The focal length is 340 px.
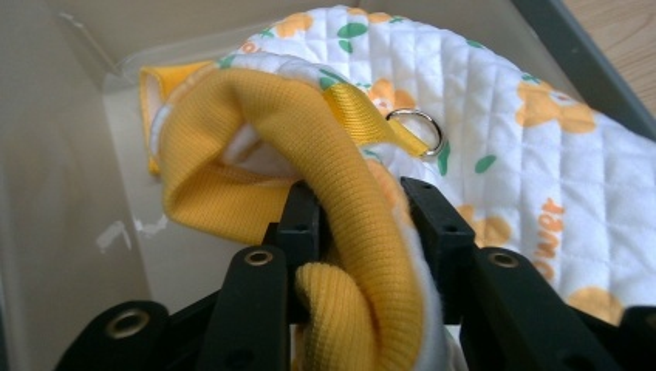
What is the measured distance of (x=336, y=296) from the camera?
0.070 metres

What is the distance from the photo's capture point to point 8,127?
101 mm

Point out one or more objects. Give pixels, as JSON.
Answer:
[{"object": "metal ring", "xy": [418, 132]}]

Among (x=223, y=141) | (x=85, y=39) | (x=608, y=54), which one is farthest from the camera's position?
(x=608, y=54)

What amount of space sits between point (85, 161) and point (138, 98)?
49 millimetres

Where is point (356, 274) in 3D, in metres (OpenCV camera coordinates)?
(0.006, 0.020, 0.077)

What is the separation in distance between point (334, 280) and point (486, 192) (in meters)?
0.095

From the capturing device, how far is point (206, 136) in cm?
10.1

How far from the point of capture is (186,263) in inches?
6.13

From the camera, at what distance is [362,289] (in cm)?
7.5

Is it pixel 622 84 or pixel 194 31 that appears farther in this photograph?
pixel 194 31

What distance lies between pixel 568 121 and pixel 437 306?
10.7 cm

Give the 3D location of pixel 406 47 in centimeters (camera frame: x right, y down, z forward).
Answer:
(3.6, -6.5, 15.7)

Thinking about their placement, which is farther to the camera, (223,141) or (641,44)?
(641,44)

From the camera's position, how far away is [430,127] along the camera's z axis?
15.3 cm

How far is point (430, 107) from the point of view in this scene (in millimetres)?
156

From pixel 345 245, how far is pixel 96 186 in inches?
4.95

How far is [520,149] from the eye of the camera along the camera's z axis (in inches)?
5.37
